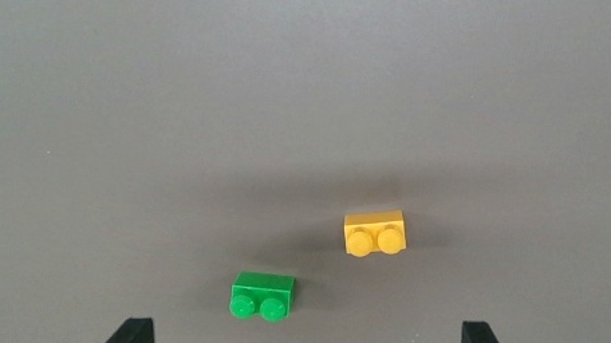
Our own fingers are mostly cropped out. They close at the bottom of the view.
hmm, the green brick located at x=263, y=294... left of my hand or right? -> Left
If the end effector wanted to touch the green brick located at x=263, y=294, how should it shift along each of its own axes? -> 7.2 cm to the left, 13.1 cm down, 35.5 cm forward
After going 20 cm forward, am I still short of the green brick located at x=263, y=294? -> Yes
